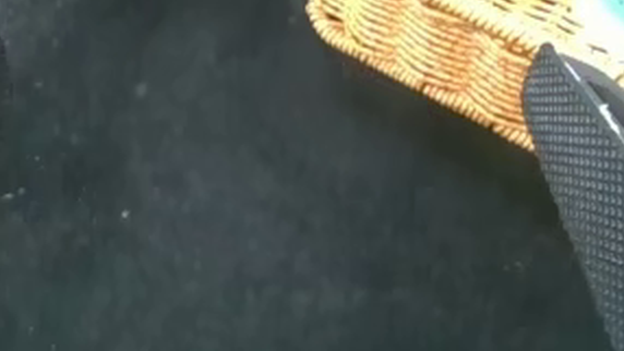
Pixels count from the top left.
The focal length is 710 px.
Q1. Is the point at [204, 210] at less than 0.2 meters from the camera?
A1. Nope

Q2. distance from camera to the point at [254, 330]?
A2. 0.271 meters

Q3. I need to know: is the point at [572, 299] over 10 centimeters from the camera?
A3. Yep

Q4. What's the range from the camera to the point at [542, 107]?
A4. 0.125 meters

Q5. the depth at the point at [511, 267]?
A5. 0.279 meters

